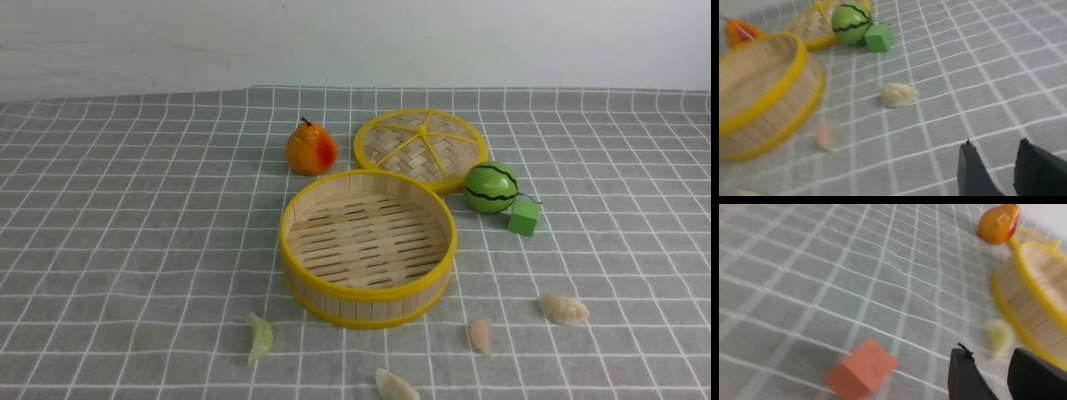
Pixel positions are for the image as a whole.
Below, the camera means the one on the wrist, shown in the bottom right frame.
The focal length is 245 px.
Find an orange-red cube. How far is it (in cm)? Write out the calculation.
Pixel: (862, 368)
Edge pixels: (845, 357), (878, 388)
Span in pixels = sqrt((878 - 845)**2 + (388 - 357)**2) = 45 px
True span ~ 3.1 cm
Distance = focal length * true span / span in pixels = 245 * 3.1 / 45 = 16.9 cm
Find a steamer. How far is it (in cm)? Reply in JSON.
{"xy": [1023, 304], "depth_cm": 35.4}
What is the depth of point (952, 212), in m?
0.62
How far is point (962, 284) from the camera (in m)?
0.42
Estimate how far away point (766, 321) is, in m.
0.20
